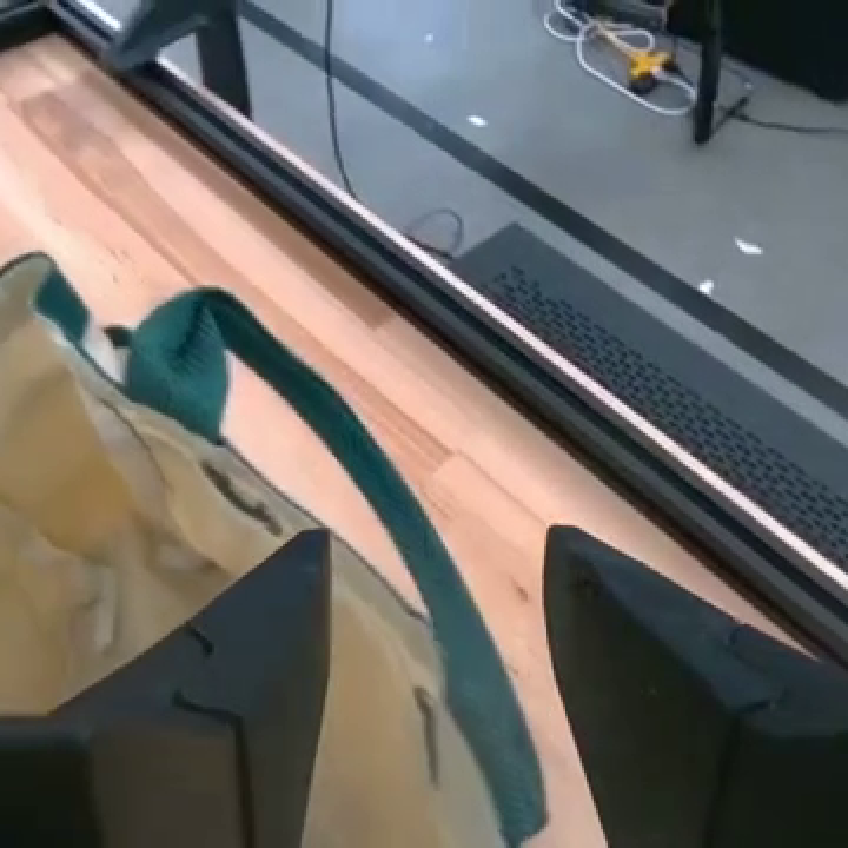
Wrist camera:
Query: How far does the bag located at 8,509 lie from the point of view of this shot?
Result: That's 23 cm.
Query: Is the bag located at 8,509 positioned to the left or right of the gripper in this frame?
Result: That's left.
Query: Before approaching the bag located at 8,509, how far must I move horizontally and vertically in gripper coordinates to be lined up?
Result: The gripper should go 12 cm to the left and 5 cm down.
